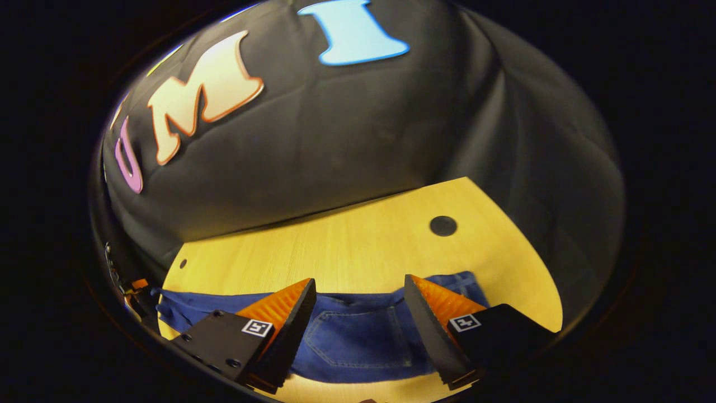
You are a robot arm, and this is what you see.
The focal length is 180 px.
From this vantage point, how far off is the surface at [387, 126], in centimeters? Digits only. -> 31.4
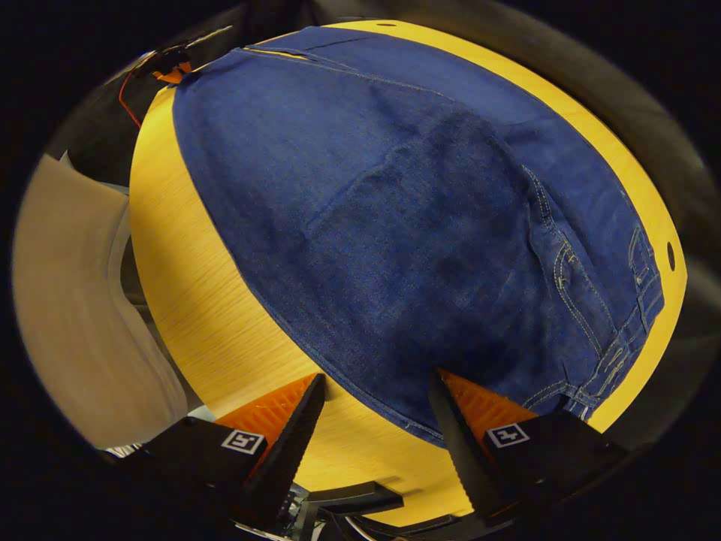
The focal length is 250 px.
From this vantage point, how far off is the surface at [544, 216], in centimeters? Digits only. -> 13.4
